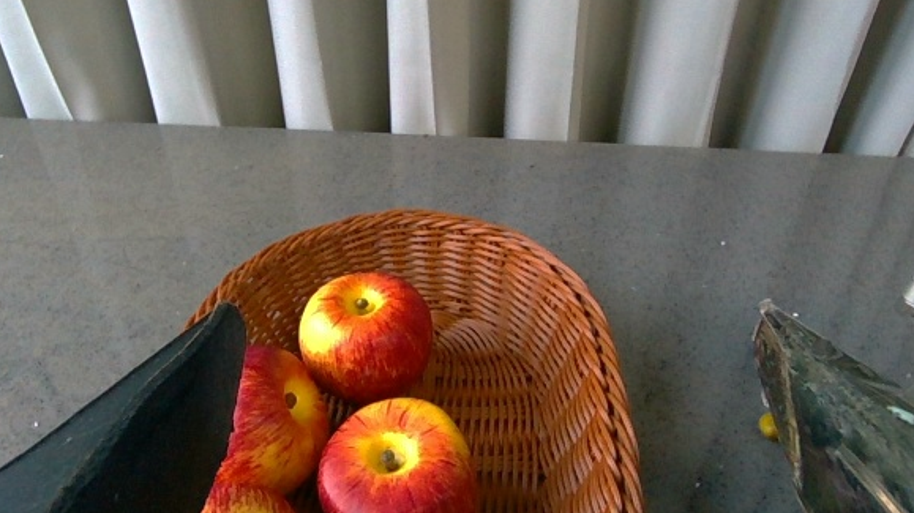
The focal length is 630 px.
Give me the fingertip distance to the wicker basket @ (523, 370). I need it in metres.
0.302 metres.
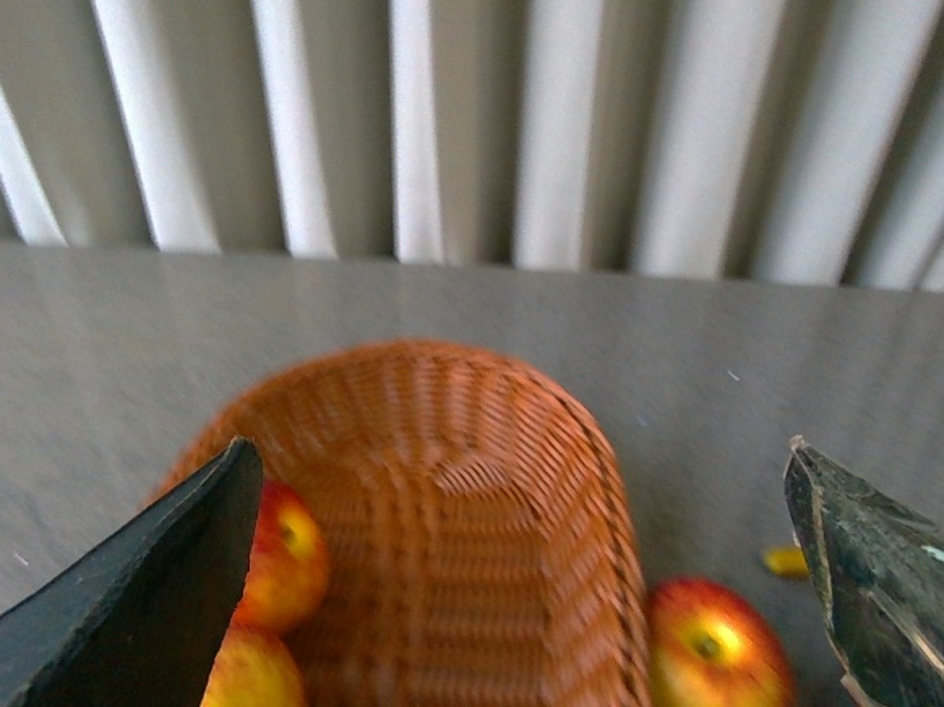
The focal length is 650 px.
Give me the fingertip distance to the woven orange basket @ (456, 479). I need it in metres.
0.315 metres.
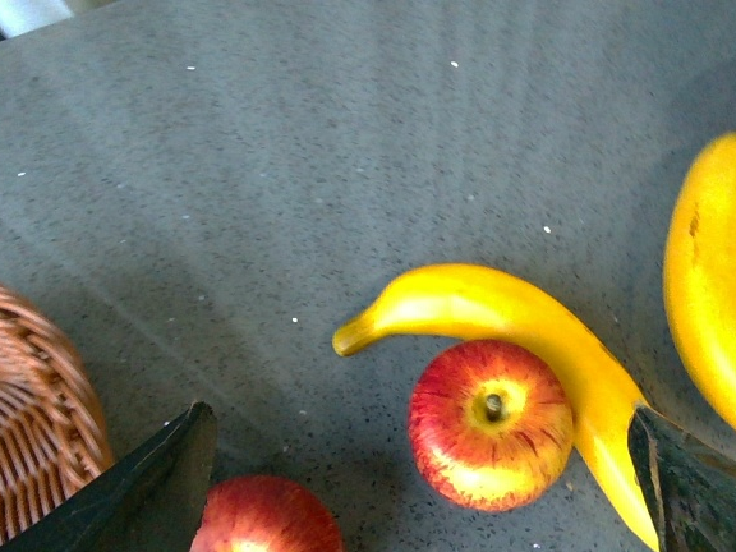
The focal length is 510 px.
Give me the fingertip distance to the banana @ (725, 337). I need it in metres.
0.206 metres.
